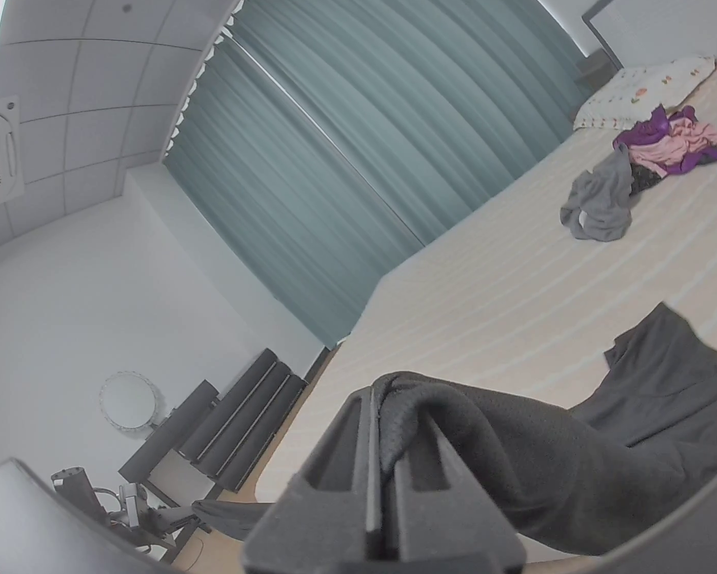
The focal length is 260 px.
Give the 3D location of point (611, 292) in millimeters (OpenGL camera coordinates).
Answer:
(447, -25, -356)

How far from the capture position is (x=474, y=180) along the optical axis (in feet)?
5.180

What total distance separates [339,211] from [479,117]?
1.234 metres

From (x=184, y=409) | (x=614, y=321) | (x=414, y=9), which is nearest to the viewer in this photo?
(x=614, y=321)

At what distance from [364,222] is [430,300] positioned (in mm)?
1209

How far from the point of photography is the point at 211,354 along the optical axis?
2.351 metres

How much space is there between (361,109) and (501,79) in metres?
0.948

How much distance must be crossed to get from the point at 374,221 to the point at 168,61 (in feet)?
7.382

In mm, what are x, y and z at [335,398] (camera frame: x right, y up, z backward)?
(-81, -388, -899)

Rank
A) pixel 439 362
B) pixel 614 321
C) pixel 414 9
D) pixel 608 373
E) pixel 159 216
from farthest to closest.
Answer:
pixel 159 216, pixel 414 9, pixel 439 362, pixel 614 321, pixel 608 373

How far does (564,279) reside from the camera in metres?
0.481

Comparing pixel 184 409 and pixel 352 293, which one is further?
pixel 352 293

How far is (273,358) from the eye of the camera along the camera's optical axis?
2535mm

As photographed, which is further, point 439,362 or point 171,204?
point 171,204

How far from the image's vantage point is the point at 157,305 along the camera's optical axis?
2.188m

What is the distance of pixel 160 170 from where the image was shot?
241.0 cm

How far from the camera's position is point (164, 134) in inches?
85.38

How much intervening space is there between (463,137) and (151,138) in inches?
116.14

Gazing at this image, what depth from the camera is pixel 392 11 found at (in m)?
1.152

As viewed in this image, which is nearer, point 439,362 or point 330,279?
point 439,362

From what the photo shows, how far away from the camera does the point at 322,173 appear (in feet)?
6.298

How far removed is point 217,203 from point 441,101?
7.526ft

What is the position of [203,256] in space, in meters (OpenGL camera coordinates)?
(-1.566, 0.269, -2.460)
